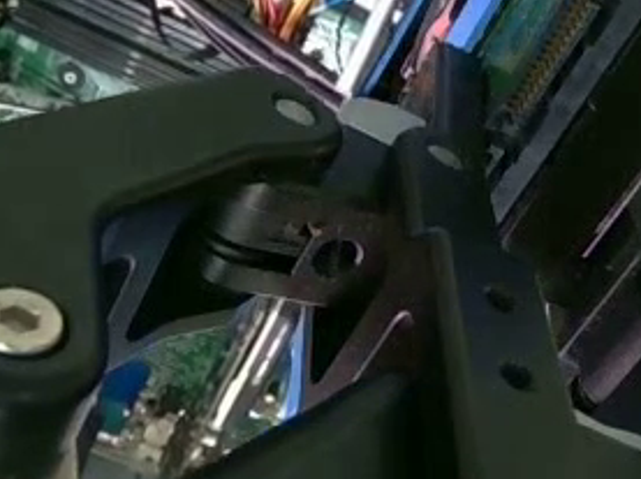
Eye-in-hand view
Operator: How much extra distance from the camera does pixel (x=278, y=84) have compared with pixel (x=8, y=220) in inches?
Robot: Roughly 1.3 inches.
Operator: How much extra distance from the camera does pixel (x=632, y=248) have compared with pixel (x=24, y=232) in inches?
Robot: Roughly 1.9 inches.
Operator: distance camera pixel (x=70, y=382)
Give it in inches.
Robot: Roughly 2.7 inches.
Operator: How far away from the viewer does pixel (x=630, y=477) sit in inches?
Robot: Roughly 3.3 inches.
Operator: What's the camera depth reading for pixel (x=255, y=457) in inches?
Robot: Roughly 2.9 inches.
